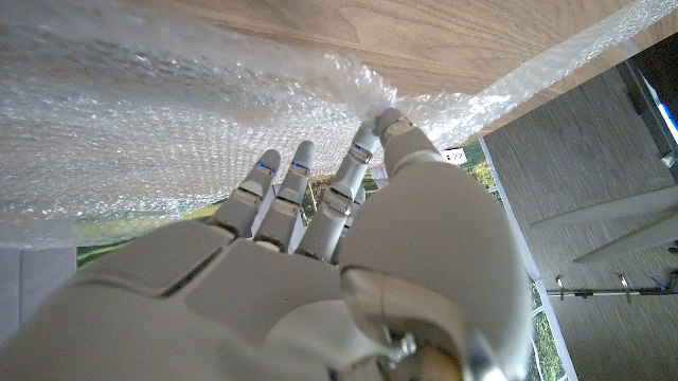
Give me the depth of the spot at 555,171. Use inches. 57.9 inches
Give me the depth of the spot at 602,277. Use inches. 55.6 inches
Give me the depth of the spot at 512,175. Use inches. 65.5 inches
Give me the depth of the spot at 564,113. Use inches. 54.6 inches
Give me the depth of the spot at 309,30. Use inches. 6.8 inches
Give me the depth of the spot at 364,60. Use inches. 8.8 inches
